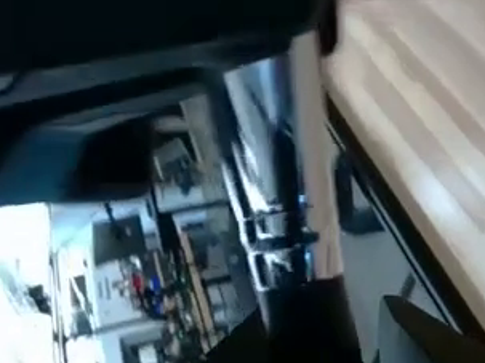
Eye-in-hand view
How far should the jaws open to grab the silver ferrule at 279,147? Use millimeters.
16
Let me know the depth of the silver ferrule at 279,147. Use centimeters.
7.4
